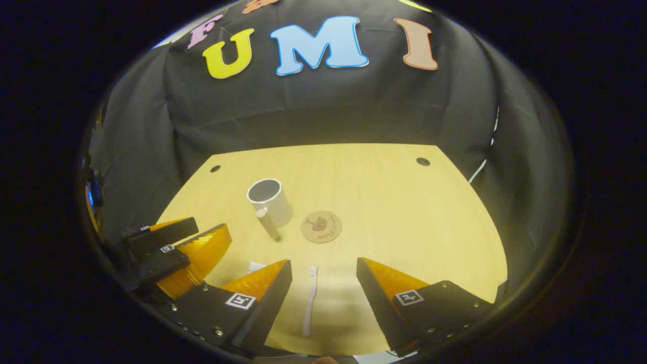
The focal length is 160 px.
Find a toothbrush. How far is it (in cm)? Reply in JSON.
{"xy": [313, 268], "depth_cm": 24.7}
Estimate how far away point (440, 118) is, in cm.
48.0
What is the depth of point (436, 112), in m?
0.470
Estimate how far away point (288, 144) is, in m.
0.735
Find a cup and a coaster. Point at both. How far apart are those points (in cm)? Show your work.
Cup: pixel (261, 196), depth ≈ 33.1 cm
Coaster: pixel (322, 223), depth ≈ 32.7 cm
Gap in the image plane ≈ 14.4 cm
Depth gap = 33.1 − 32.7 = 0.4 cm
Distance = √(gap in the image plane² + depth gap²) = √(14.4² + 0.4²) = 14.4 cm
